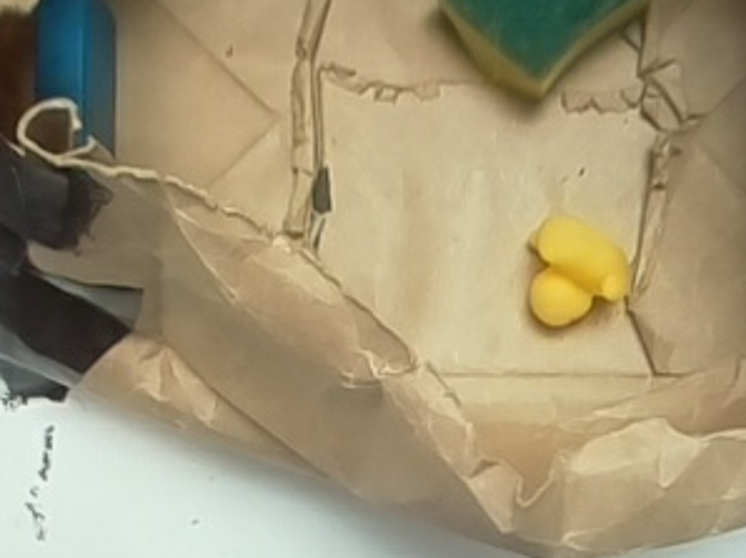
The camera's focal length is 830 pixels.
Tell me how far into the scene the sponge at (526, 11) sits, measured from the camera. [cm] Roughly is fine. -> 23 centimetres, roughly.
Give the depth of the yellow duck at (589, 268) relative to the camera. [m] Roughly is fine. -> 0.23 metres or so.
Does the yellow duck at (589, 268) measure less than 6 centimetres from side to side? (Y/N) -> Y
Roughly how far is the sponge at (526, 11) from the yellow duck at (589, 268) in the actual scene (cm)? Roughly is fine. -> ~7 centimetres
